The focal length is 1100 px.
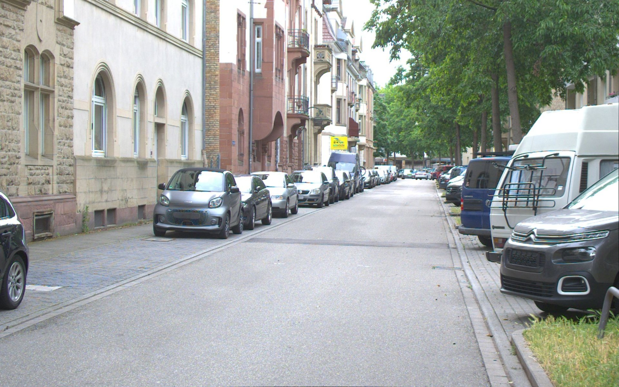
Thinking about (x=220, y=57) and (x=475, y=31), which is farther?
(x=220, y=57)

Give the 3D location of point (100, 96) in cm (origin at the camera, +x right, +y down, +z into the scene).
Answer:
(-468, -209, 2501)

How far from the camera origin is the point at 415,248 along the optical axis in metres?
23.3

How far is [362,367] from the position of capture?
9.12 meters

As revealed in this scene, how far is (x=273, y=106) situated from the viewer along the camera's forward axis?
47.1m

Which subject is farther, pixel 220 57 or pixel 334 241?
pixel 220 57

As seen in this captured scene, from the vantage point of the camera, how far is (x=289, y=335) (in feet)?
35.7

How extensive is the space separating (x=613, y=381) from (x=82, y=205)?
17.6 metres

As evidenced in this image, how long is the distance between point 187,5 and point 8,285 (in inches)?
900

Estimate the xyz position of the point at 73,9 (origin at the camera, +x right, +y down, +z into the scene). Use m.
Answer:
(-4.85, -3.70, 22.89)

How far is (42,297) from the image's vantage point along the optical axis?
44.6ft

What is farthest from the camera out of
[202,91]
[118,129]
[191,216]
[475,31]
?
[202,91]

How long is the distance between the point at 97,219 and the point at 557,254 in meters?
15.0

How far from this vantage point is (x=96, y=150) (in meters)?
24.8

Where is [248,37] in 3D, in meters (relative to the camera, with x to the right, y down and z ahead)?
(-2.40, -6.17, 45.22)

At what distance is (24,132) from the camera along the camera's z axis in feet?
67.3

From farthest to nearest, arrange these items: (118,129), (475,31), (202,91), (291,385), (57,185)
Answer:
(202,91), (475,31), (118,129), (57,185), (291,385)

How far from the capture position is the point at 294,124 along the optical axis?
167 feet

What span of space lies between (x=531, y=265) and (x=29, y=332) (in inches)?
204

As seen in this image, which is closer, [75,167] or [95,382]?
[95,382]

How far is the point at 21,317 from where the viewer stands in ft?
39.2

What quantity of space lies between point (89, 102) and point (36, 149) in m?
2.82

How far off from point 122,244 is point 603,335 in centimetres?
1387
